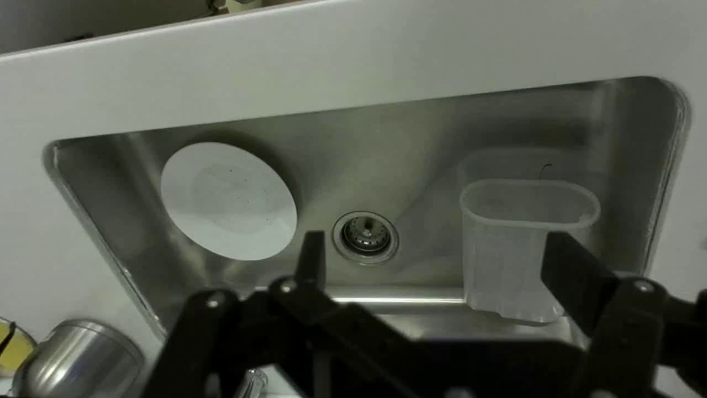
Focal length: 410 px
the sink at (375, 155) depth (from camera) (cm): 59.3
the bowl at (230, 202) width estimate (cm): 23.5
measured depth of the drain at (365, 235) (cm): 69.1
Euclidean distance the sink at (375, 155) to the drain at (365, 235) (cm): 16.0
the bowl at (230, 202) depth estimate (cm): 68.8
